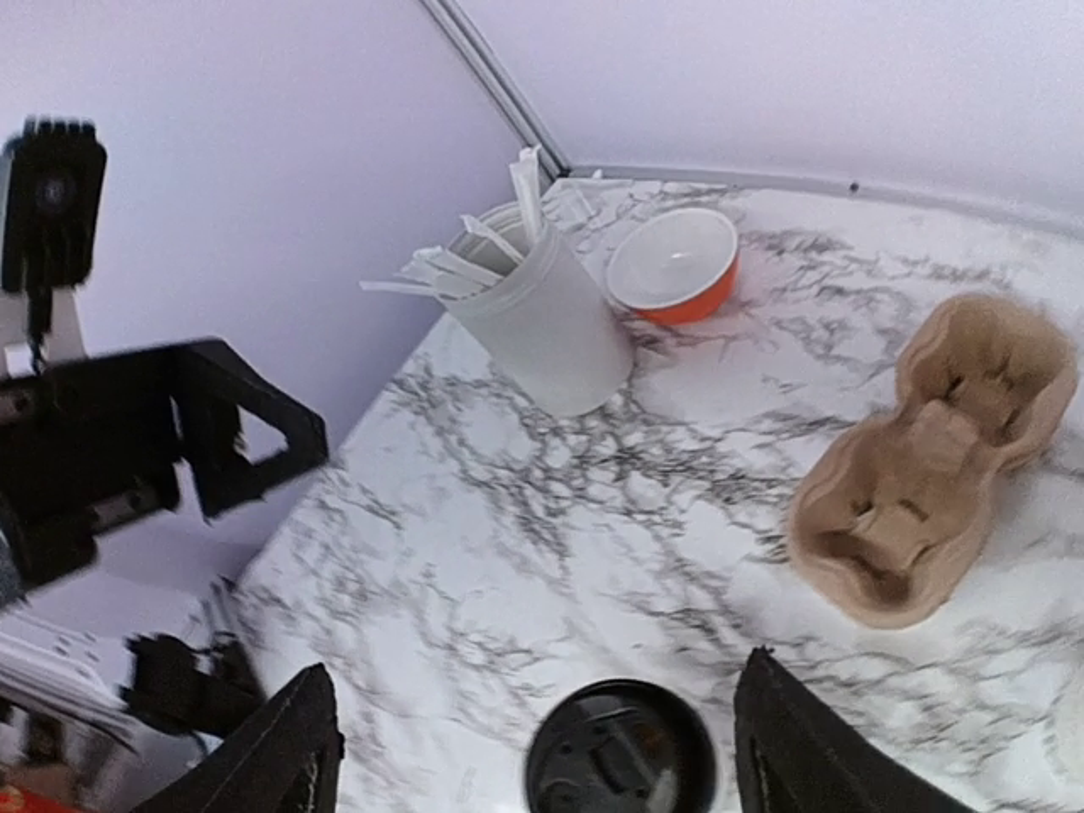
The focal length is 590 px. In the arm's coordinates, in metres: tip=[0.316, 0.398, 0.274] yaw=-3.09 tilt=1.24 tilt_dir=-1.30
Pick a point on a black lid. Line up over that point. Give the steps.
Black lid: at (622, 746)
Spot straight below the gripper: (789, 759)
Offset right in the picture ≈ -0.048 m
Offset up in the picture ≈ 0.010 m
Picture right, in the arm's axes = (cos(yaw), sin(yaw)) = (cos(-3.09), sin(-3.09)) = (-0.999, -0.052)
Picture up, in the arm's axes = (-sin(yaw), cos(yaw)) = (0.052, -0.999)
Move = offset right * picture right + offset up * picture up = -0.048 * (-0.999, -0.052) + 0.010 * (0.052, -0.999) = (0.048, -0.007) m
Goal = tip + move = (0.316, 0.398) + (0.048, -0.007) = (0.364, 0.391) m
Length of the move = sqrt(0.048^2 + (-0.007)^2) = 0.049 m
Lined up before the move (within 0.02 m)? 0.049 >= 0.02, so no
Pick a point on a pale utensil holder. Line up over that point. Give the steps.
Pale utensil holder: at (547, 326)
Spot straight below the gripper: (789, 759)
Offset right in the picture ≈ -0.082 m
Offset up in the picture ≈ 0.300 m
Picture right, in the arm's axes = (cos(yaw), sin(yaw)) = (cos(-3.09), sin(-3.09)) = (-0.999, -0.052)
Picture up, in the arm's axes = (-sin(yaw), cos(yaw)) = (0.052, -0.999)
Move = offset right * picture right + offset up * picture up = -0.082 * (-0.999, -0.052) + 0.300 * (0.052, -0.999) = (0.098, -0.295) m
Goal = tip + move = (0.316, 0.398) + (0.098, -0.295) = (0.414, 0.103) m
Length of the move = sqrt(0.098^2 + (-0.295)^2) = 0.311 m
Lined up before the move (within 0.02 m)? 0.311 >= 0.02, so no
